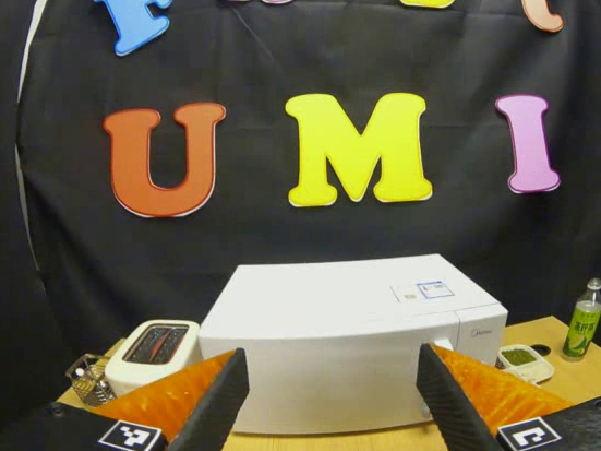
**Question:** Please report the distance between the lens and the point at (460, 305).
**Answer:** around 41.4 centimeters

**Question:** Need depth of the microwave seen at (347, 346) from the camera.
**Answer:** around 39.1 centimeters

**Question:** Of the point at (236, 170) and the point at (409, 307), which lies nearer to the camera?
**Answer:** the point at (409, 307)

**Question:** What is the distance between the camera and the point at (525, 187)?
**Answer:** around 76.1 centimeters

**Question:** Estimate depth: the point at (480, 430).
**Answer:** around 7.0 centimeters

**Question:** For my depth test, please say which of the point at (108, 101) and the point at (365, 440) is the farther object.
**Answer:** the point at (108, 101)

